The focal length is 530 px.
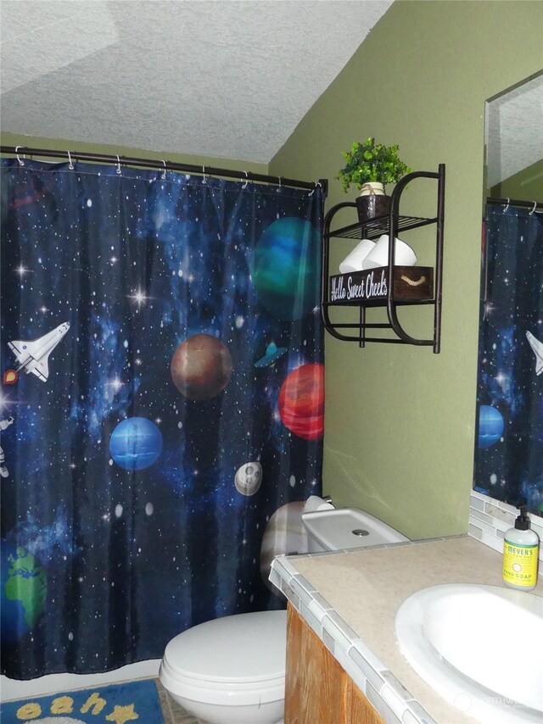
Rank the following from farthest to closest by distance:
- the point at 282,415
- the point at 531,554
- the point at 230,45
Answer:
1. the point at 282,415
2. the point at 230,45
3. the point at 531,554

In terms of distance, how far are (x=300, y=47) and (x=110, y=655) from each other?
232 centimetres

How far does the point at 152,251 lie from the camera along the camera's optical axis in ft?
6.37

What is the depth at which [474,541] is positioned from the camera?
1306 millimetres

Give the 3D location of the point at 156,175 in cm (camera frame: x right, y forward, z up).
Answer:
(-41, 191, 67)

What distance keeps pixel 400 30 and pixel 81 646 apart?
2.38m

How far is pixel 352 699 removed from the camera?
0.88 metres

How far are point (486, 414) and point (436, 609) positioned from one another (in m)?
0.50

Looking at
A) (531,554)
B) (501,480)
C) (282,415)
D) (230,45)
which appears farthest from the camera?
(282,415)

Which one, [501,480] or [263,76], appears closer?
[501,480]

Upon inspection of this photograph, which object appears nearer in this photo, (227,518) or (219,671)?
(219,671)

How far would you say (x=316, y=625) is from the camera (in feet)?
3.16

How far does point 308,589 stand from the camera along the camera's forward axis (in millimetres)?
1036

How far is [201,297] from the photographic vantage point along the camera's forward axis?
2002mm

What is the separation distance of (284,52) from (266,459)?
150cm

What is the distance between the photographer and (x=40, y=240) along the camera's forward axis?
185 cm

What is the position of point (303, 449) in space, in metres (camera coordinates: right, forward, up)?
(0.13, 2.18, -0.36)

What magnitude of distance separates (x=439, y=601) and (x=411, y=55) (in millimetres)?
1487

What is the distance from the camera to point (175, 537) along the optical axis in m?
2.04

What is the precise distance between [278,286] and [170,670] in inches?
52.7

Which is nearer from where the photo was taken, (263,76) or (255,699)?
(255,699)

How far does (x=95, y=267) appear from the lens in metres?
1.90

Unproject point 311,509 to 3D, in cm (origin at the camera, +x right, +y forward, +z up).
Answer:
(15, 195, -54)
